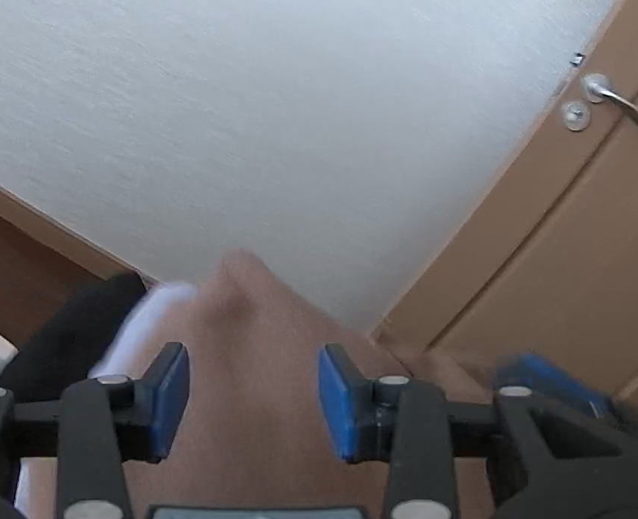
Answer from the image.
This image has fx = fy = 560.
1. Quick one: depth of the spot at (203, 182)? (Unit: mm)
Estimated at 1193 millimetres.
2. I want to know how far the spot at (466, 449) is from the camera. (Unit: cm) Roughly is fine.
Its depth is about 10 centimetres.
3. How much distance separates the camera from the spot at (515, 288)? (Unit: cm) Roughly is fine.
About 112 centimetres from the camera.
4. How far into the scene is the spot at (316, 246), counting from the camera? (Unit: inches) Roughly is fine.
Maybe 49 inches.
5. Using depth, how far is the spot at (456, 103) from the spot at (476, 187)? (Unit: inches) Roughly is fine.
Close to 7 inches.
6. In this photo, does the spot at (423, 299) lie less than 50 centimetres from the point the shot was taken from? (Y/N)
N
